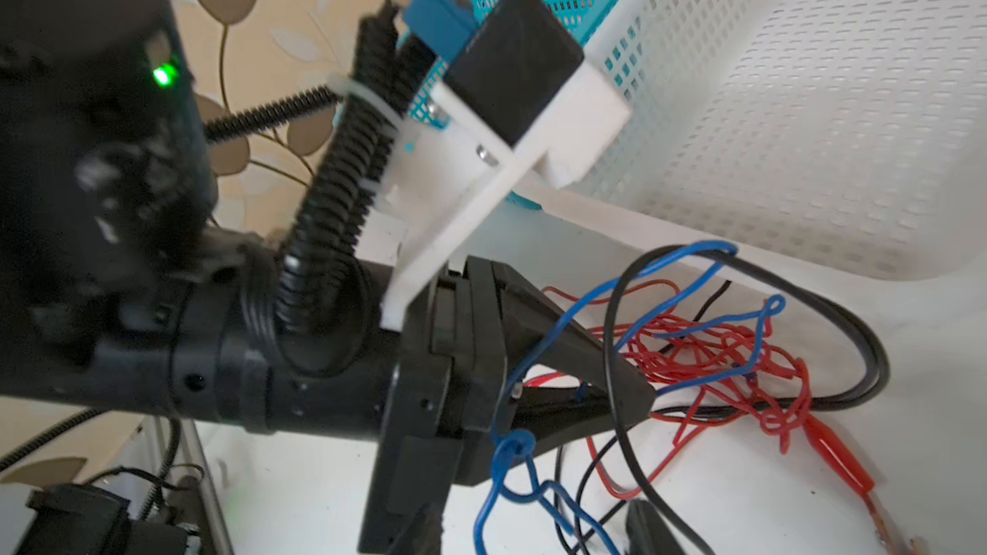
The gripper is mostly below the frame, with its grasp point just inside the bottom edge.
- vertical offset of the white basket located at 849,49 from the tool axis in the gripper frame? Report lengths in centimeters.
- 8.0 centimeters up
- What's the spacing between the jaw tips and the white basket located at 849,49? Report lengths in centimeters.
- 39.7 centimeters
